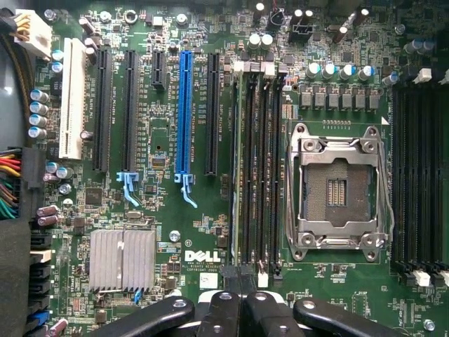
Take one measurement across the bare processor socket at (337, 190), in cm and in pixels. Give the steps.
Real size ≈ 8.4 cm
Endpoints: (337, 137), (337, 248)
Size in pixels = 248 - 137 = 111 px
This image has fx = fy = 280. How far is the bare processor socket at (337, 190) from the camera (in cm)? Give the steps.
Depth = focal length × real size / size in pixels = 280 × 8.4 / 111 = 21.2 cm
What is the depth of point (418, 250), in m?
0.209
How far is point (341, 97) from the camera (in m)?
0.208
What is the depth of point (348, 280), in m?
0.209
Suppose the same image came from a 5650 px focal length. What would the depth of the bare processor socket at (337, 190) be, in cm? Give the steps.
Depth = focal length × real size / size in pixels = 5650 × 8.4 / 111 = 427.6 cm
